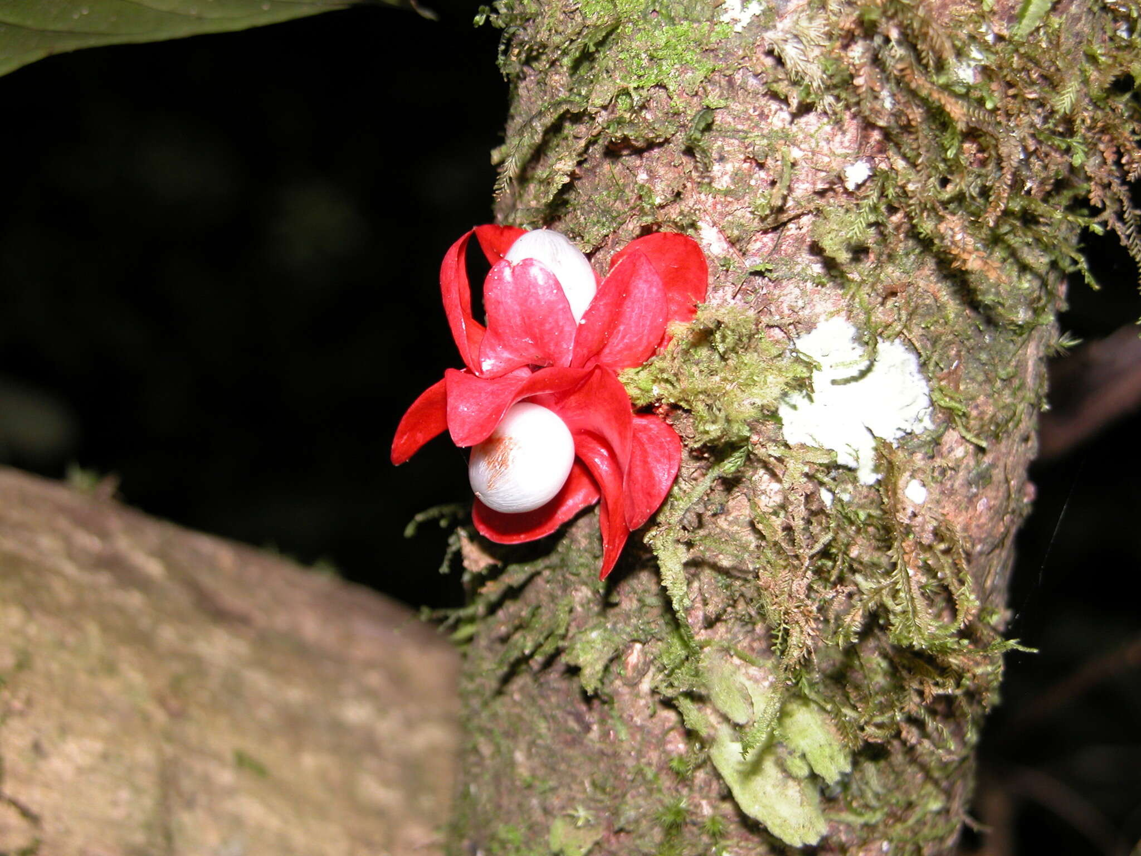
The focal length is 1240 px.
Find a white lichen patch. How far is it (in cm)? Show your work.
Location: (856, 397)
Edges: (796, 347), (930, 428)
Size in pixels = sqrt((930 - 796)^2 + (428 - 347)^2) = 157 px
True size ≈ 1.9 cm
Depth = focal length * true size / size in pixels = 1240 * 1.9 / 157 = 15.0 cm
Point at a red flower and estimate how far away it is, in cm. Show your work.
Location: (560, 377)
Edges: (530, 538), (581, 253)
Size in pixels = sqrt((581 - 530)^2 + (538 - 253)^2) = 290 px
True size ≈ 3.5 cm
Depth = focal length * true size / size in pixels = 1240 * 3.5 / 290 = 15.0 cm
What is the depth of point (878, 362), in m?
0.151
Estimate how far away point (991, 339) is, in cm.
15.6
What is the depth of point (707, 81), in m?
0.149
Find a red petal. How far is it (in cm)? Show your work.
Location: (499, 396)
Edges: (448, 414), (583, 369)
Size in pixels = sqrt((583 - 448)^2 + (414 - 369)^2) = 142 px
True size ≈ 1.7 cm
Depth = focal length * true size / size in pixels = 1240 * 1.7 / 142 = 14.8 cm
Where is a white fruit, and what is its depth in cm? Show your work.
Location: (521, 460)
Edges: (485, 505), (557, 417)
Size in pixels = sqrt((557 - 485)^2 + (505 - 417)^2) = 114 px
True size ≈ 1.3 cm
Depth = focal length * true size / size in pixels = 1240 * 1.3 / 114 = 14.1 cm
